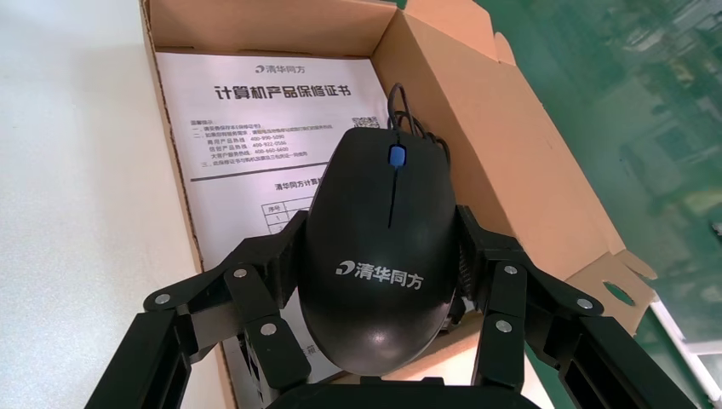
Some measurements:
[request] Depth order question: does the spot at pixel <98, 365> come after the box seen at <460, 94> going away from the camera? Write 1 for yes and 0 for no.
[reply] 0
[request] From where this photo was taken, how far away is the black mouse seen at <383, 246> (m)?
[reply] 0.125m
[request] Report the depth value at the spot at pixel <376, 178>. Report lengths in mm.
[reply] 138mm
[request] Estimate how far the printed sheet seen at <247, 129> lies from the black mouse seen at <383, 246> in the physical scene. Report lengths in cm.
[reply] 16.1cm
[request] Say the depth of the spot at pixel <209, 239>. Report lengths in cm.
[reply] 20.9cm
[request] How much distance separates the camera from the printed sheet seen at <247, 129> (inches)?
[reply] 9.7in
